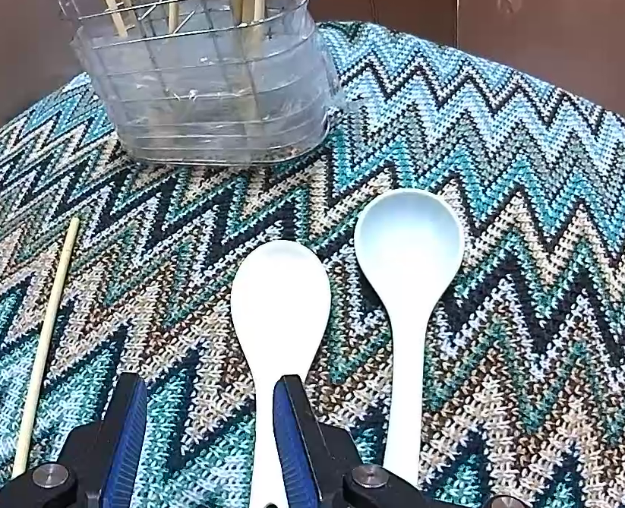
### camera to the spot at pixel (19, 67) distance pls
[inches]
14.4

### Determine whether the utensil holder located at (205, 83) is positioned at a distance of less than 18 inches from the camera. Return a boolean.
true

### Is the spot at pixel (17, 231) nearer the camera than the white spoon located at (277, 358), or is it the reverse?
white spoon located at (277, 358)

